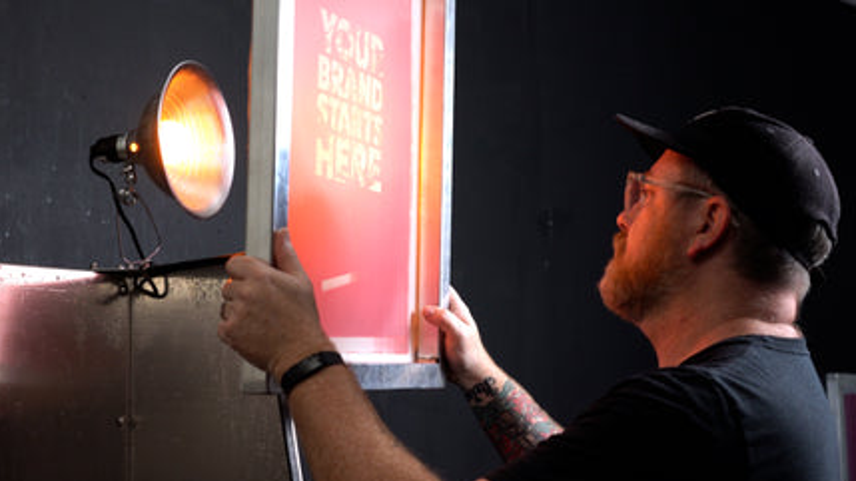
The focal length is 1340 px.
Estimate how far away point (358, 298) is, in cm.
146.7
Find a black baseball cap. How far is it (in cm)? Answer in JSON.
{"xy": [757, 172], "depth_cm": 148.3}
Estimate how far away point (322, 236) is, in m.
1.42
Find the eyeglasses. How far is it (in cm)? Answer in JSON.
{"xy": [643, 180], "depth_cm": 160.0}
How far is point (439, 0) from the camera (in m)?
1.55
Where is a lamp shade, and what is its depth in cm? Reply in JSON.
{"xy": [188, 140], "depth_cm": 172.3}
